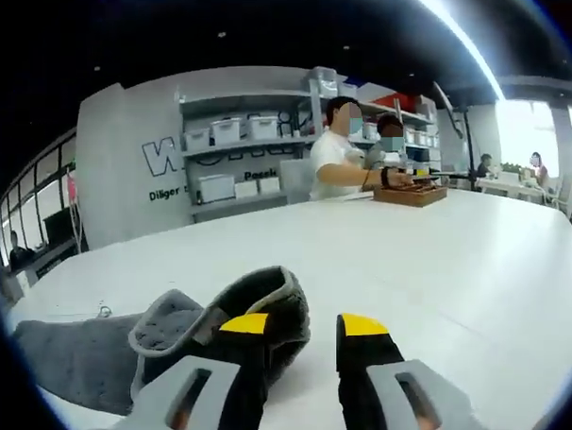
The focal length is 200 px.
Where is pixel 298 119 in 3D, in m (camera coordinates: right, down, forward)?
(0.166, -1.363, 2.624)

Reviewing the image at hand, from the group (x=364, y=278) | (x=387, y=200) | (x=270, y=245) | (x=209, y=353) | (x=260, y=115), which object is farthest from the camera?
(x=260, y=115)

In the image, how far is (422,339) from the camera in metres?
0.14

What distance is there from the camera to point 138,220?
205.9 cm

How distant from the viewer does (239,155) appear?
2.45 m

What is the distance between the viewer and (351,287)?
25.9 cm

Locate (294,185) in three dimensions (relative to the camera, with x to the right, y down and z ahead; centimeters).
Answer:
(6.4, -21.1, 143.4)

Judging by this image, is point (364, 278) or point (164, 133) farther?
point (164, 133)

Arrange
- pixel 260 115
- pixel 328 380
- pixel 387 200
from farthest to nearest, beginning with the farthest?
pixel 260 115 → pixel 387 200 → pixel 328 380

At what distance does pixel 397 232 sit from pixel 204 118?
254.6 cm

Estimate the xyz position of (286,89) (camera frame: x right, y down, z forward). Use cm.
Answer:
(-1.9, -184.9, 252.6)

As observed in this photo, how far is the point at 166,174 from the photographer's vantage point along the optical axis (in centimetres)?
215.2

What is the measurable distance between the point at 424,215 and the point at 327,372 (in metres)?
0.58

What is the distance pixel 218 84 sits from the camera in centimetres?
218.0

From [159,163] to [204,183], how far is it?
809 millimetres

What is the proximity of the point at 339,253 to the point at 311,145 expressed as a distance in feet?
8.19

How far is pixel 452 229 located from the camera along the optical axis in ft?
1.25

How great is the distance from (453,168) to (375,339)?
5607 millimetres

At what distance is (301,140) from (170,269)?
6.322 ft

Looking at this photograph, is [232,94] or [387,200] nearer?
[387,200]

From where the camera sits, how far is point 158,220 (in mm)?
2178

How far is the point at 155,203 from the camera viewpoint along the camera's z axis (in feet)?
7.02
